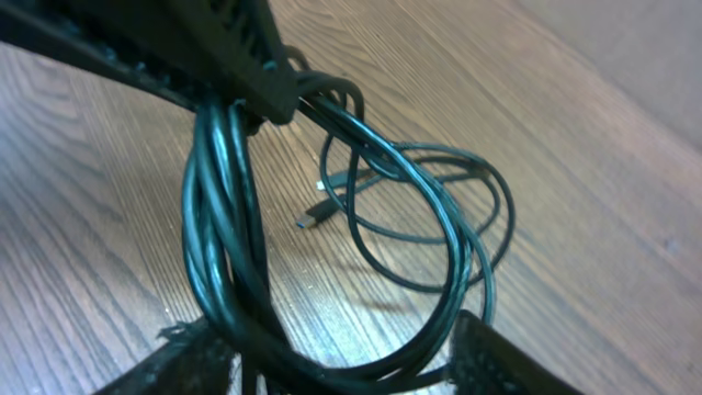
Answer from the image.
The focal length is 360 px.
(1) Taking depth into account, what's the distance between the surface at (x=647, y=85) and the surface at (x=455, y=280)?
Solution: 0.456 m
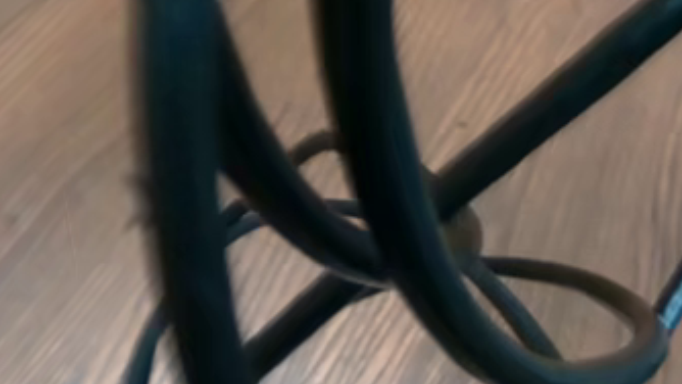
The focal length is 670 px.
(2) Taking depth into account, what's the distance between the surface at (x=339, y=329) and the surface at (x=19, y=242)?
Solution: 0.224 m
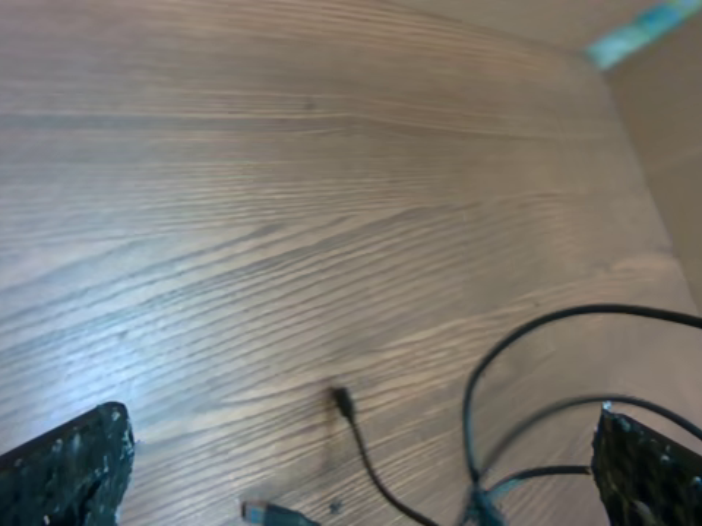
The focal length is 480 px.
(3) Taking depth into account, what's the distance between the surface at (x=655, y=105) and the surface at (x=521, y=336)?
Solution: 0.586 m
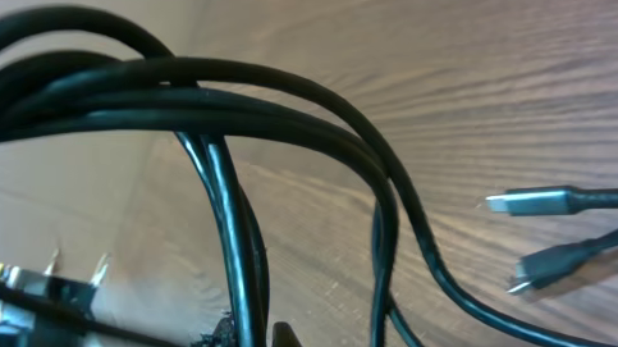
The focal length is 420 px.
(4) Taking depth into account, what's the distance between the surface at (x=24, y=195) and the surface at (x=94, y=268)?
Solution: 0.222 m
